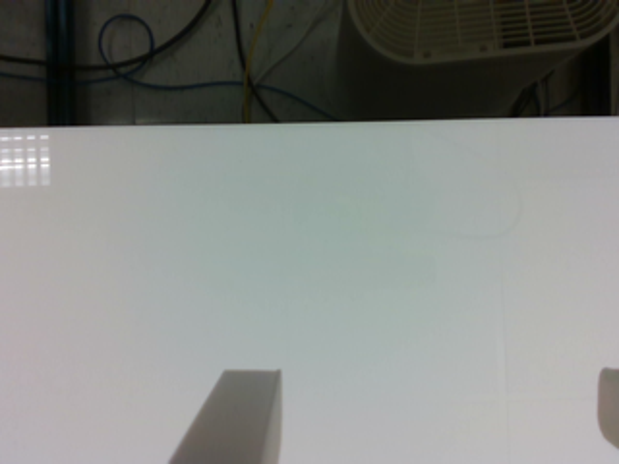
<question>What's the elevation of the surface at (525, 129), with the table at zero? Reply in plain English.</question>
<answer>It's 0.000 meters up.</answer>
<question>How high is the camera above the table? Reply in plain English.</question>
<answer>It's 0.327 meters up.</answer>
